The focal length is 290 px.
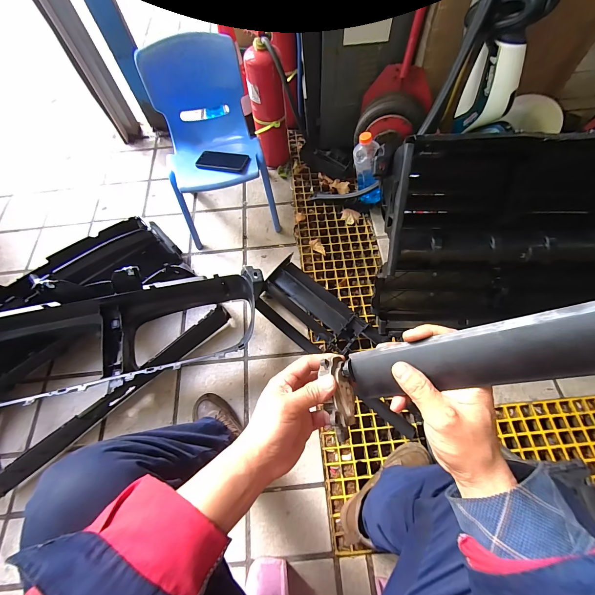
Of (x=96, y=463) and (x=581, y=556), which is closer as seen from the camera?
(x=581, y=556)

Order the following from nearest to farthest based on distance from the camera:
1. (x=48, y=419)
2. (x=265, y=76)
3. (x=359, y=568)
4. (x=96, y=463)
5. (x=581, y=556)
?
(x=581, y=556) → (x=96, y=463) → (x=359, y=568) → (x=48, y=419) → (x=265, y=76)

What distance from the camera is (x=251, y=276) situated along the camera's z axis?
80.2 cm

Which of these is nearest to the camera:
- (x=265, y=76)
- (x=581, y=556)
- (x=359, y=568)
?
(x=581, y=556)

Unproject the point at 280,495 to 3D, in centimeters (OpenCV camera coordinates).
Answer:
(-4.6, 52.4, 75.9)

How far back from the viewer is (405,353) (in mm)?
302

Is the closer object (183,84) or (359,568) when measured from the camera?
(359,568)

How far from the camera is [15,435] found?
0.879 metres

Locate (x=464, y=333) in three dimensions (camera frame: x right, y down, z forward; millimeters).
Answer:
(160, 34, 275)

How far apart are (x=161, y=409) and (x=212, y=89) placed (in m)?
1.025

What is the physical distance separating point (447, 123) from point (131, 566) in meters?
1.402

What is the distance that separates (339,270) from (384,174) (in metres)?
0.406

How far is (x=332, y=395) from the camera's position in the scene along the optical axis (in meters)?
0.323

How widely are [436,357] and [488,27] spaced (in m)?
1.084

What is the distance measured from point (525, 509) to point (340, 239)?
3.227 feet

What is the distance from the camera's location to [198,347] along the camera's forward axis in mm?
939

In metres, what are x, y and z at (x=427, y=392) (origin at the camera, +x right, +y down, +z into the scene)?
(0.125, 0.091, 0.277)

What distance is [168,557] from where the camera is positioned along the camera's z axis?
0.253m

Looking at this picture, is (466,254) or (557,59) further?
(557,59)

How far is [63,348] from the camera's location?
2.995 feet

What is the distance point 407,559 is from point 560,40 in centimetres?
159.1

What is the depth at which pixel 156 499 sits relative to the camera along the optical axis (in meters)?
0.285

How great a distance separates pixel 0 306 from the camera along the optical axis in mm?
816
